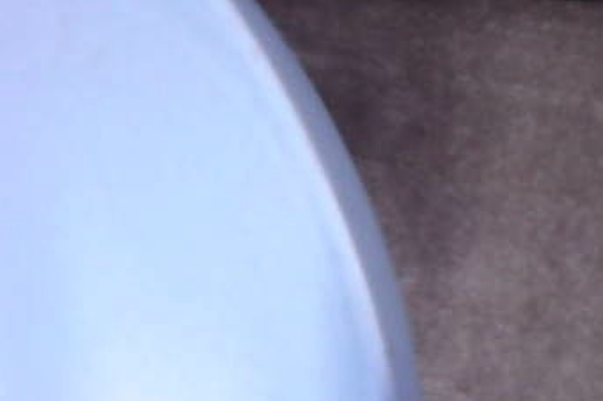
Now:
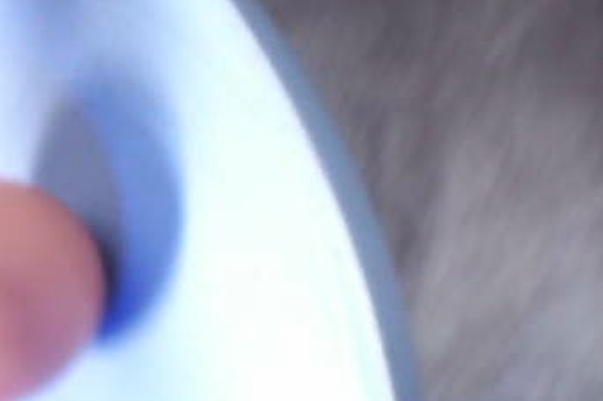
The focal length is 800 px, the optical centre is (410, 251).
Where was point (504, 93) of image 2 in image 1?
hidden
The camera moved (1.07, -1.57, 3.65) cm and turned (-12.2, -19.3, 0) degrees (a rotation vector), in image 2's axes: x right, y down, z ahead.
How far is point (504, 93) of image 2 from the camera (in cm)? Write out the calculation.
Same point in image 1: hidden, so can't triangulate
Depth ≈ 17.6 cm
